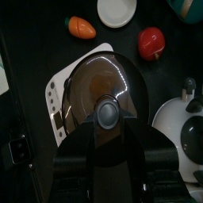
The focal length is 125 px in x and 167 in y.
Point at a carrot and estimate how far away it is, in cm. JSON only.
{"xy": [81, 29], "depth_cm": 30.7}
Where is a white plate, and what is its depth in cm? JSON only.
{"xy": [120, 9], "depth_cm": 32.3}
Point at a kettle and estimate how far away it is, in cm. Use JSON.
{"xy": [186, 119], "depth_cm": 20.6}
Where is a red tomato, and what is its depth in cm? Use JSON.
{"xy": [151, 42], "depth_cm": 26.1}
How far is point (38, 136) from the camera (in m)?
0.305
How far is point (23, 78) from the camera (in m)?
0.338
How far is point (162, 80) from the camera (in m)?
0.286
